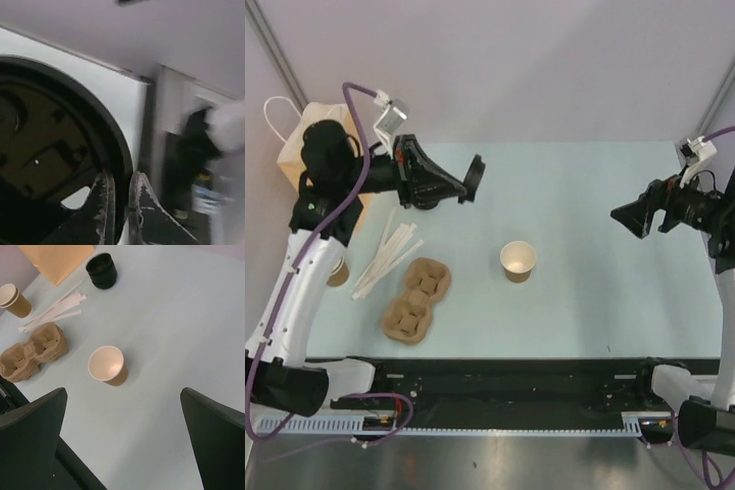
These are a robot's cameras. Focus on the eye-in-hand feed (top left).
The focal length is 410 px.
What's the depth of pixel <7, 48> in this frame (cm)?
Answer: 82.3cm.
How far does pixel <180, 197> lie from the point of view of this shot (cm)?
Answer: 72.5cm.
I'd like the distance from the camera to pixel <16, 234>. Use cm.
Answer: 17.9cm.
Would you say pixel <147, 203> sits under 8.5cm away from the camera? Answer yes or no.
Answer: No.
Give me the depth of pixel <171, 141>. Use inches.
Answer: 32.2in.
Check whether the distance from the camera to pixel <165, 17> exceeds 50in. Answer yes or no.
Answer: No.
